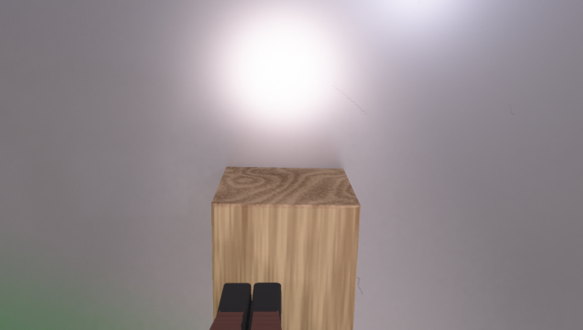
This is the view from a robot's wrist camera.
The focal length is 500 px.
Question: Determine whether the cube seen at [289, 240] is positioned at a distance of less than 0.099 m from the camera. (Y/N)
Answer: N.

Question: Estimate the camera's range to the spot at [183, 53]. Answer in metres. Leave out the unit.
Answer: 0.198

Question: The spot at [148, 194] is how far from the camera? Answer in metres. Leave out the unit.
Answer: 0.212

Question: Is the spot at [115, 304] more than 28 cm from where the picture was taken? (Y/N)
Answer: N.

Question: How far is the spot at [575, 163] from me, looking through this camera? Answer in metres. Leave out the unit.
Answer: 0.212

